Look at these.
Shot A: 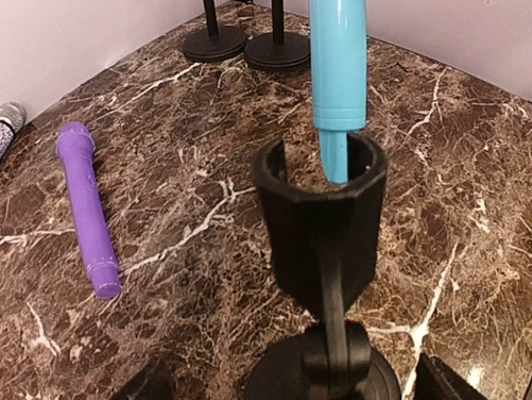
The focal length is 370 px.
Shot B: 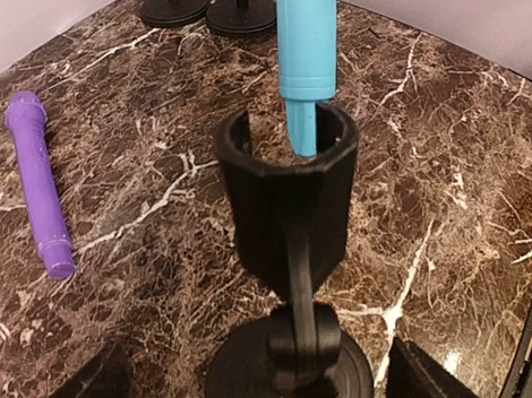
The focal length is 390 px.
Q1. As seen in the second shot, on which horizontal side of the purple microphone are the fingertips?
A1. right

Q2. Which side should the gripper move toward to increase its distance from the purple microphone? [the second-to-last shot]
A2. right

